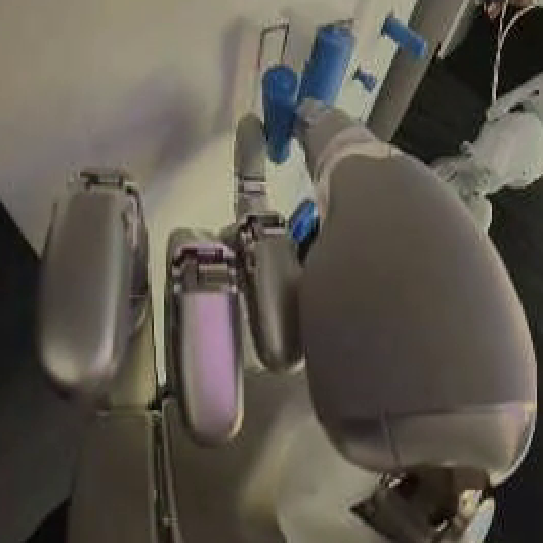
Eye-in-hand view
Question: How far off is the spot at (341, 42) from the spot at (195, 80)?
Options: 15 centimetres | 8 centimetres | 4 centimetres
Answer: 8 centimetres

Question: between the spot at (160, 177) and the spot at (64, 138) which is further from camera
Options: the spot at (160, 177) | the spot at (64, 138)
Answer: the spot at (160, 177)

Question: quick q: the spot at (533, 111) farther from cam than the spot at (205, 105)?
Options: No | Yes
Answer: Yes

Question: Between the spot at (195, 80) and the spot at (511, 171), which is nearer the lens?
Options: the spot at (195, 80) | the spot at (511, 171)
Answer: the spot at (195, 80)

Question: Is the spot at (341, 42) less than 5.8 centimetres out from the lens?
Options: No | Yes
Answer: No

